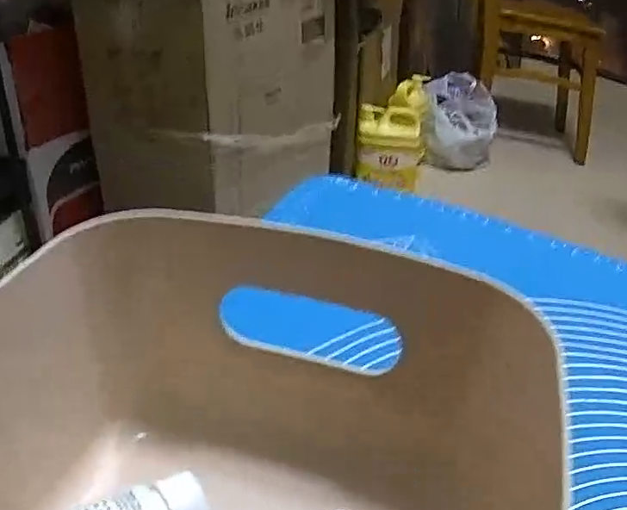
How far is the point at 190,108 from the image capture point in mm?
909

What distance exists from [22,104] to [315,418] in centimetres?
84.4

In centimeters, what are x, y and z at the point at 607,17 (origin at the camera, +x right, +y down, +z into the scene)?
(145.2, -120.1, 275.5)

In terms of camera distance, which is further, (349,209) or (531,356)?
(349,209)

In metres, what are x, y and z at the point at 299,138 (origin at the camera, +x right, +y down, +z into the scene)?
(-0.020, -0.208, 1.140)

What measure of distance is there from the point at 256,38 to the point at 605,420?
2.507ft

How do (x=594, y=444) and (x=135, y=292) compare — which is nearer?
(x=135, y=292)

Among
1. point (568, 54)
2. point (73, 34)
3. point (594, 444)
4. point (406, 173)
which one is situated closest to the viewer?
point (594, 444)

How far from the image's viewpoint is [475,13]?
1979 millimetres

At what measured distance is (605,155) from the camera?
204.0 centimetres

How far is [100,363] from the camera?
28.6cm

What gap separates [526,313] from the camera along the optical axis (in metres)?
0.228

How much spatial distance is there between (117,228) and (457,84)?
5.472 ft

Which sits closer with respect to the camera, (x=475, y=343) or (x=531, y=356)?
(x=531, y=356)

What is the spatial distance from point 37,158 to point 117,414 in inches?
31.76

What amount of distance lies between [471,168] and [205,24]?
1.125 m

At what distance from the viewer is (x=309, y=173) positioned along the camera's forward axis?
121.4cm

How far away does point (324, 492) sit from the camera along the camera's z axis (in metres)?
0.291

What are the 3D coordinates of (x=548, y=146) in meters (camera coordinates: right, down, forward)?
(0.779, -0.382, 2.022)

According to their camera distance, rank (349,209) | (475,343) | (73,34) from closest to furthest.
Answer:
(475,343)
(349,209)
(73,34)

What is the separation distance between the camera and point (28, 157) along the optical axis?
3.194ft

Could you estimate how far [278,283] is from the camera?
0.272 metres

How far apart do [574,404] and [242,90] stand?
72.1 cm
